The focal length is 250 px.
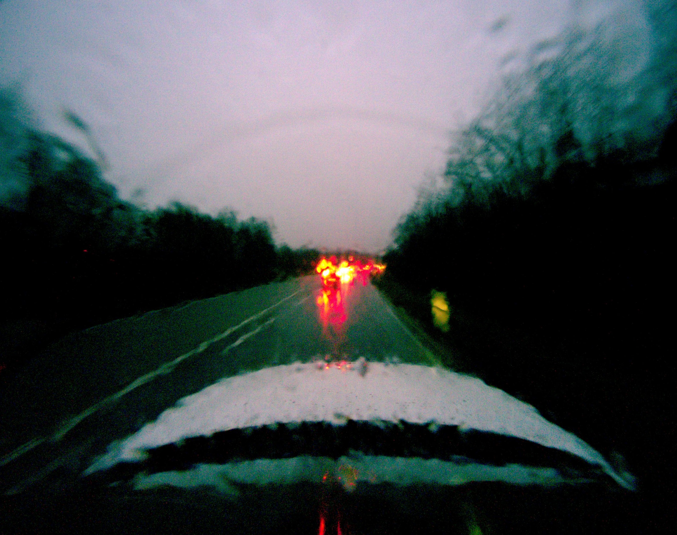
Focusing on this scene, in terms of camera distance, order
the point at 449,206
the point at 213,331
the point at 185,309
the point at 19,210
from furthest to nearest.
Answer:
the point at 449,206 → the point at 19,210 → the point at 185,309 → the point at 213,331

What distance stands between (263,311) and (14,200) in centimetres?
1474

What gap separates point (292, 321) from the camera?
23.4ft

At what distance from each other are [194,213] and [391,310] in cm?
2107

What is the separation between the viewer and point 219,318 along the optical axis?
25.7 ft

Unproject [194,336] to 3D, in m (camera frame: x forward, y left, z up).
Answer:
(5.76, 3.37, -1.57)

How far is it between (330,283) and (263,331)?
586 inches

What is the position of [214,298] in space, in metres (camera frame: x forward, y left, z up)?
(12.83, 6.51, -1.62)

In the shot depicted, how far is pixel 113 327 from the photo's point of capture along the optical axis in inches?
255

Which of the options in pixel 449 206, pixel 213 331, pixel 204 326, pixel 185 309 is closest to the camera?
pixel 213 331

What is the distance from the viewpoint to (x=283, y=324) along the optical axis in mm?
6987

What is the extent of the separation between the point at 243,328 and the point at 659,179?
19967 mm

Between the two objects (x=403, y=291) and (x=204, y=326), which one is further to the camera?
(x=403, y=291)

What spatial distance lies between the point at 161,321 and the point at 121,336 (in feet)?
5.87

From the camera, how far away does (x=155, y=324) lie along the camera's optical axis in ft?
23.1

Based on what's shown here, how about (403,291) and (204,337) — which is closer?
(204,337)

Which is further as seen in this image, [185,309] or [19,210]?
[19,210]

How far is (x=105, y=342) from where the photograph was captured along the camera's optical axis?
5.32 meters

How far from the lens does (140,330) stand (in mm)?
6320

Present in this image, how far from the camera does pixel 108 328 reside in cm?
652

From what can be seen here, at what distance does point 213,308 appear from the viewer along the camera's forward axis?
954cm

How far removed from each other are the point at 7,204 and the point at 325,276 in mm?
17882

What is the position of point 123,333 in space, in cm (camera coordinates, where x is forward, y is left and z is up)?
(599, 520, -157)
